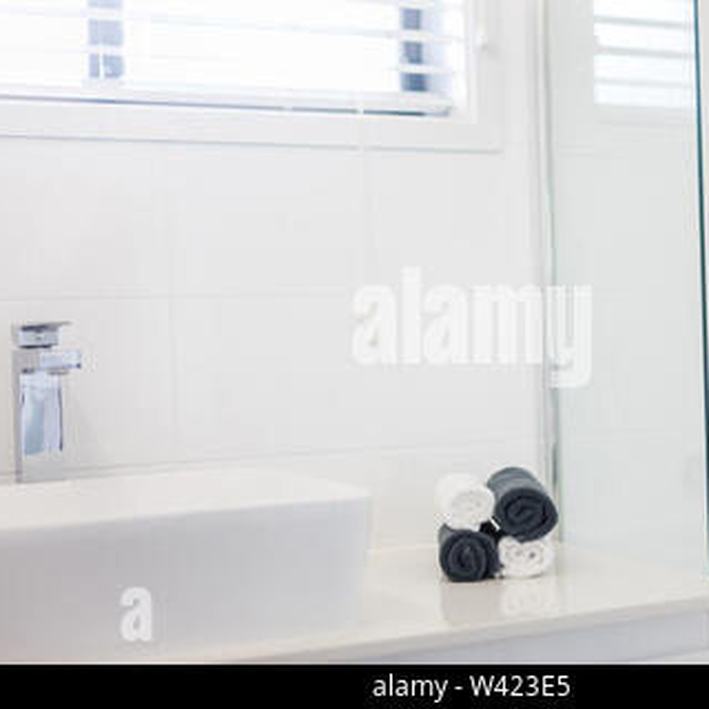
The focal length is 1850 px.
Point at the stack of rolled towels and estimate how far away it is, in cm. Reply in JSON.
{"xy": [495, 526], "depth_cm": 203.0}
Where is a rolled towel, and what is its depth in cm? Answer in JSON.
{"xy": [521, 504], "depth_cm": 198.4}
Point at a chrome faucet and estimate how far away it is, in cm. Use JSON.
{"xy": [40, 399], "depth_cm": 197.2}
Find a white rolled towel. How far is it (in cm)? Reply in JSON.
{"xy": [464, 501], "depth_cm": 199.8}
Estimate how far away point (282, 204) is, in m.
2.148
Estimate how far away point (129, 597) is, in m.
1.672
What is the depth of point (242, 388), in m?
2.128
